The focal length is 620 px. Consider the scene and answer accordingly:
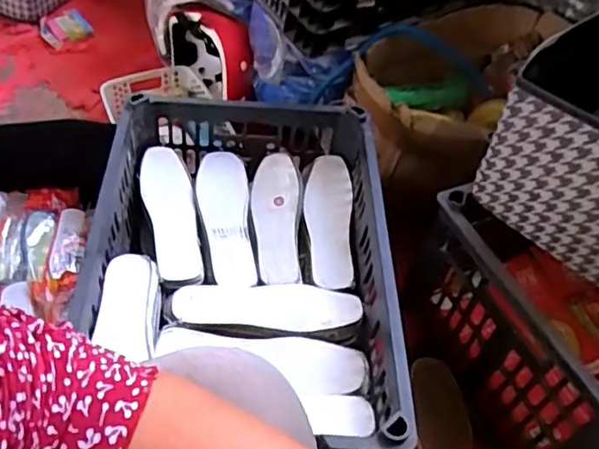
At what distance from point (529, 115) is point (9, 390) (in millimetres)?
580

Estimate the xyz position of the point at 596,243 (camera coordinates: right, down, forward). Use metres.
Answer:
(0.308, 0.020, 0.687)

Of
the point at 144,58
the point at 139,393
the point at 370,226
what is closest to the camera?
the point at 139,393

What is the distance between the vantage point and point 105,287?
703 millimetres

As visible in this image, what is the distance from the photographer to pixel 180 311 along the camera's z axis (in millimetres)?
735

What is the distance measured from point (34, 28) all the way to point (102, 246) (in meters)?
0.962

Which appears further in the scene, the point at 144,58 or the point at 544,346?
the point at 144,58

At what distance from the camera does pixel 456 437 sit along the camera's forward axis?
2.809 feet

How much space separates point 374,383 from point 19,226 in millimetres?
627

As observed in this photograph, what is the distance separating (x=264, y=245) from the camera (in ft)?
2.722

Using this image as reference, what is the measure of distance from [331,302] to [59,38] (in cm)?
103.8

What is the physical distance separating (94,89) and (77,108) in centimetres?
5.5

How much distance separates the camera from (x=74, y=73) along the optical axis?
4.516 ft

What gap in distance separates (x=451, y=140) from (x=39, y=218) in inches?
26.31

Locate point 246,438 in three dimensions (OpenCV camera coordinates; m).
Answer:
(-0.026, 0.104, 0.298)

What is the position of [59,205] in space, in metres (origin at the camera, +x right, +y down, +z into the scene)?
(-0.414, -0.033, 1.025)

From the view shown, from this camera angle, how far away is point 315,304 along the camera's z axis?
2.482 ft

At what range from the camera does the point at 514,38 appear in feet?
3.646

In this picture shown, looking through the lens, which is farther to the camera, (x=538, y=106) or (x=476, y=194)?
(x=476, y=194)

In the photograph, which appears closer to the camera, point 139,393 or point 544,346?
point 139,393

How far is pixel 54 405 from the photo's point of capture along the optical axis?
0.282 meters

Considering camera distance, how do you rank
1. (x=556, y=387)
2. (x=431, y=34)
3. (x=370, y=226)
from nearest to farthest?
(x=556, y=387)
(x=370, y=226)
(x=431, y=34)

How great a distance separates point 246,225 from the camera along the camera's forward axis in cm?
84.4
